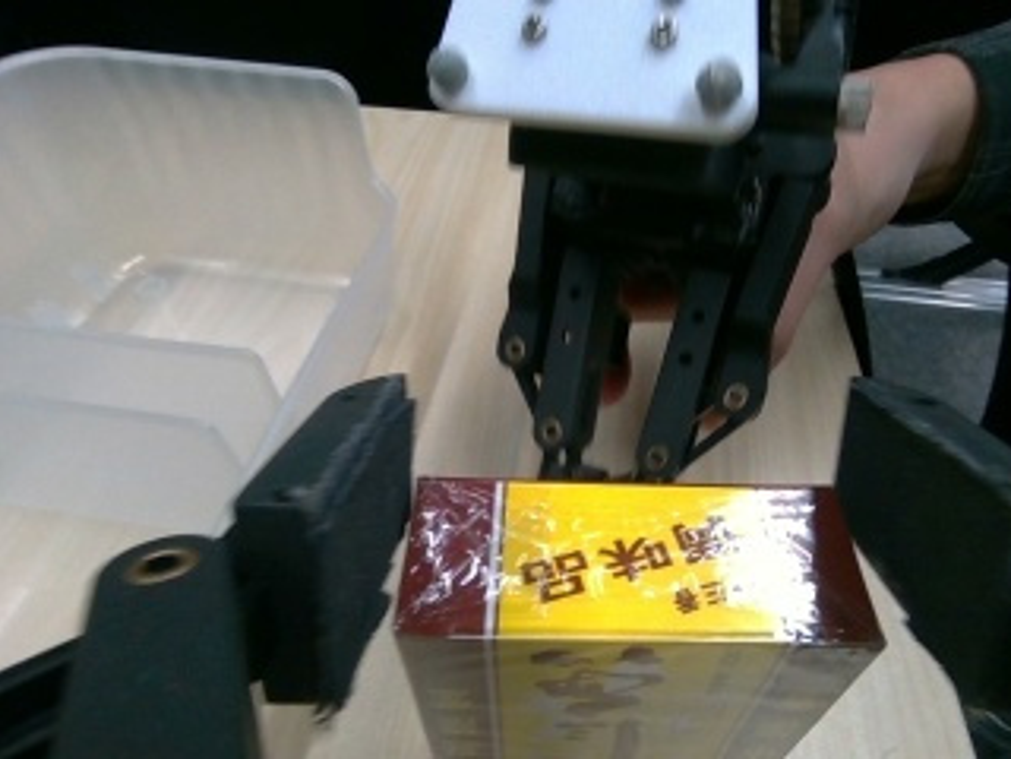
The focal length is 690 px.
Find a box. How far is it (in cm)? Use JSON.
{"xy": [636, 621], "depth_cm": 7.4}
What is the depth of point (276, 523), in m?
0.063
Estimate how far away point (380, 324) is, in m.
0.283
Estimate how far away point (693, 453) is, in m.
0.161
